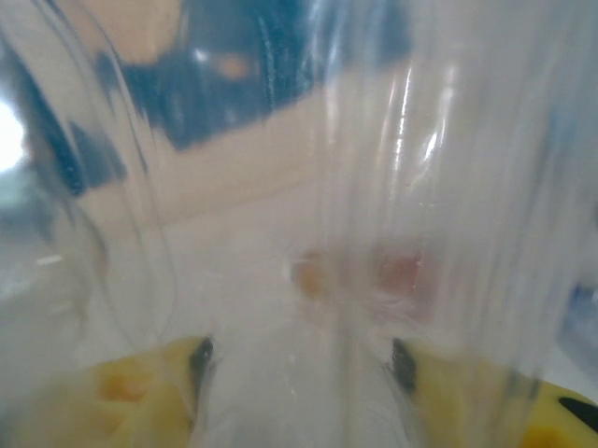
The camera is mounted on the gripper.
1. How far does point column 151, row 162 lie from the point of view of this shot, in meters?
Approximately 0.669 meters
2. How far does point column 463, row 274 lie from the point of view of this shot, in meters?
Approximately 0.391 meters
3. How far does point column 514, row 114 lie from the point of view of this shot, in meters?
Approximately 0.482 meters
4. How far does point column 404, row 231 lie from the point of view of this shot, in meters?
Approximately 0.464 meters
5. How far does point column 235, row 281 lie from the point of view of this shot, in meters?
Approximately 0.571 meters
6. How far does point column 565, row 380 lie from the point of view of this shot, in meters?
Approximately 0.295 meters
